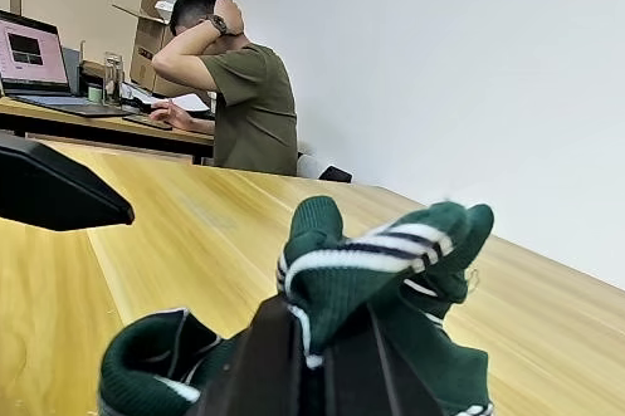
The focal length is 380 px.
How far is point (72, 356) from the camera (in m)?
0.254
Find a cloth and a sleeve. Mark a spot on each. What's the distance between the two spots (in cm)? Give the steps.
Cloth: at (405, 268), depth ≈ 7.3 cm
Sleeve: at (237, 71), depth ≈ 102.3 cm
Gap in the image plane ≈ 56.0 cm
Depth gap = 102.3 - 7.3 = 95.0 cm
Straight-line distance = √(gap in the image plane² + depth gap²) = √(56.0² + 95.0²) = 110.3 cm
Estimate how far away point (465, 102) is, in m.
0.858
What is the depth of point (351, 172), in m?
1.153
